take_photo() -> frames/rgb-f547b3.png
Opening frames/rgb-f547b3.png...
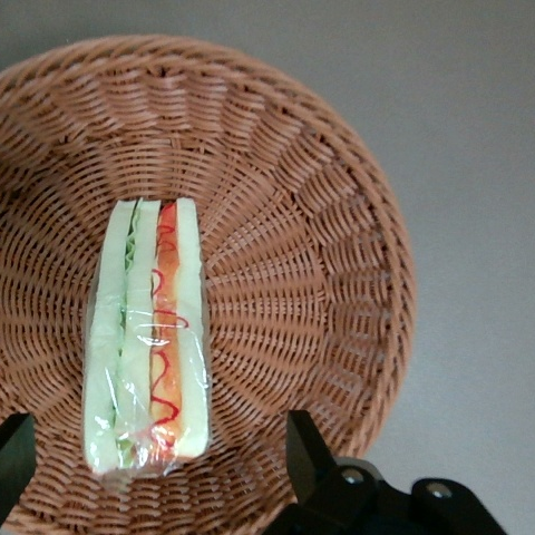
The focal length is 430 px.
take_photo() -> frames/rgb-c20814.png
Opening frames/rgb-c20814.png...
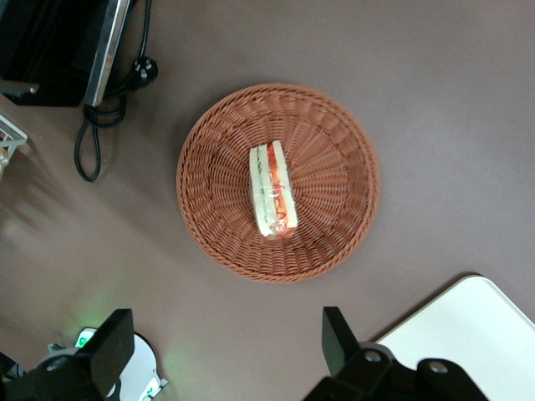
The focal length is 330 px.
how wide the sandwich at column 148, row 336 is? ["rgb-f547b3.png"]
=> My estimate is 2.1 in.
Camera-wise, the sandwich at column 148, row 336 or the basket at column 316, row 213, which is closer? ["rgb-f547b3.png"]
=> The sandwich is the nearer one.
